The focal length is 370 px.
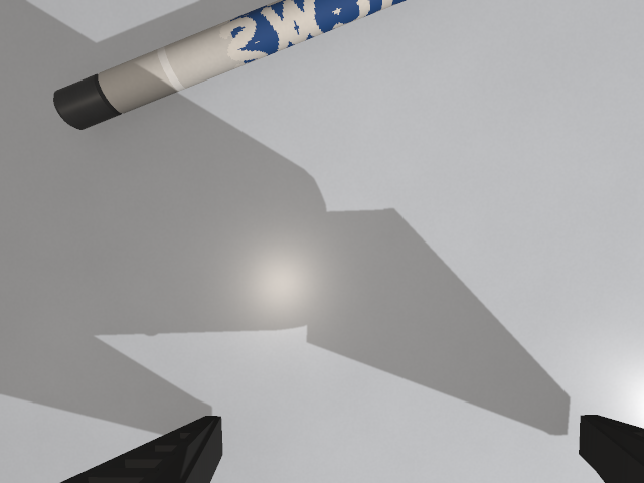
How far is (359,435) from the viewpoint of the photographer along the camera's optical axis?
101mm

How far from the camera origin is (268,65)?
9.1 cm

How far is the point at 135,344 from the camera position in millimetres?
99

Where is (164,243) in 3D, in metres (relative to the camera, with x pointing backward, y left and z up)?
(-0.096, 0.041, 0.000)

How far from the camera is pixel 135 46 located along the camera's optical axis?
0.091m

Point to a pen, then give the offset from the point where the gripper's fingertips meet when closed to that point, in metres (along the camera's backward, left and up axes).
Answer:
(205, 56), offset (0.015, 0.047, 0.093)

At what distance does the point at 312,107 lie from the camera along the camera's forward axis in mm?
92

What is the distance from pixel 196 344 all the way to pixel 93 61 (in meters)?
0.077

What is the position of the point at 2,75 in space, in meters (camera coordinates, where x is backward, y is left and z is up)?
(-0.092, 0.080, 0.042)

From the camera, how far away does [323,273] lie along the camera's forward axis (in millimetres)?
97

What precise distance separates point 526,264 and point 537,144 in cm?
3.1

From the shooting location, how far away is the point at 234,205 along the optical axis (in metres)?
0.095

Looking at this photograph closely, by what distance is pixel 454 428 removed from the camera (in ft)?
0.330
